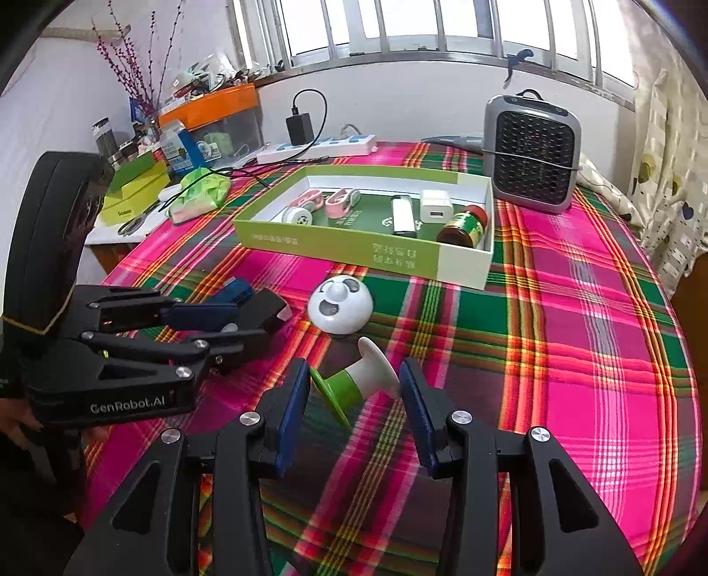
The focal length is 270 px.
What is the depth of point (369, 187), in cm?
31.8
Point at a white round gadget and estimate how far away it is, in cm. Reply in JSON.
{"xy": [293, 212], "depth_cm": 25.0}
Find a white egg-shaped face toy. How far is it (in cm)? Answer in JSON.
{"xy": [340, 306], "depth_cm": 17.1}
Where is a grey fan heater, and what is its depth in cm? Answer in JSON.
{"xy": [532, 138], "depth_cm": 20.2}
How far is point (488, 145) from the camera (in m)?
0.241
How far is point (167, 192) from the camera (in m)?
0.494
